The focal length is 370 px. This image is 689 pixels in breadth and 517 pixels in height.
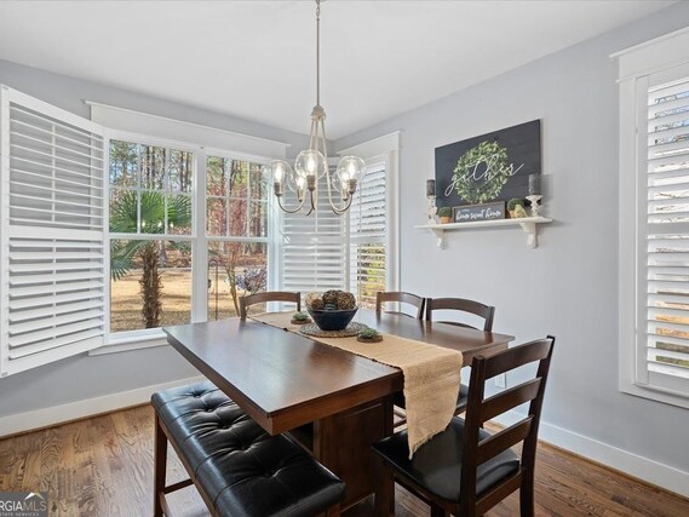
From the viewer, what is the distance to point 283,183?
86.8 inches

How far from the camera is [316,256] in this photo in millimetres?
4040

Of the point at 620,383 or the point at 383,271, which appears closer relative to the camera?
the point at 620,383

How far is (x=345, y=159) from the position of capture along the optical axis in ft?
6.59

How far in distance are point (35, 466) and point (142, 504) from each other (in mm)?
875

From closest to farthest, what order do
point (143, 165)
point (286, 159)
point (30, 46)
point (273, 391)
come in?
point (273, 391), point (30, 46), point (143, 165), point (286, 159)

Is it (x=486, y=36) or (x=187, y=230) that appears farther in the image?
(x=187, y=230)

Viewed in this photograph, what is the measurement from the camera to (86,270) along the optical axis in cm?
292

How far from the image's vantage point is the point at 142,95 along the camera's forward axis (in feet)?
10.5

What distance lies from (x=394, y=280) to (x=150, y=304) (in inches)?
87.8

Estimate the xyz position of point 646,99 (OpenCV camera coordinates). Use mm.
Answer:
(1667, -876, 1982)

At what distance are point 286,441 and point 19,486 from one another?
1751mm

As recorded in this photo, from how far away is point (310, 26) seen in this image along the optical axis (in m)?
2.20

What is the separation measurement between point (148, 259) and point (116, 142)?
3.31 feet

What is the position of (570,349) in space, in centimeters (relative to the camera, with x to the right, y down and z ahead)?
(146, 58, 232)

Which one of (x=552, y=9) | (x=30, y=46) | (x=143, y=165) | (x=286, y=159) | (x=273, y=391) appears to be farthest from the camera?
(x=286, y=159)

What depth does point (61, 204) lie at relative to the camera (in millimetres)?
2755

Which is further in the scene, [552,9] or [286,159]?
[286,159]

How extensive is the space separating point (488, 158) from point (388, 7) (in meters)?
1.26

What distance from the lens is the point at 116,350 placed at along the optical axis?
10.1ft

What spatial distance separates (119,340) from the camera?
10.3 feet

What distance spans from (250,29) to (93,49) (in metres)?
1.10

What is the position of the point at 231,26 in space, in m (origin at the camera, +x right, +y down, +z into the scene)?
(-0.66, -1.37, 2.23)
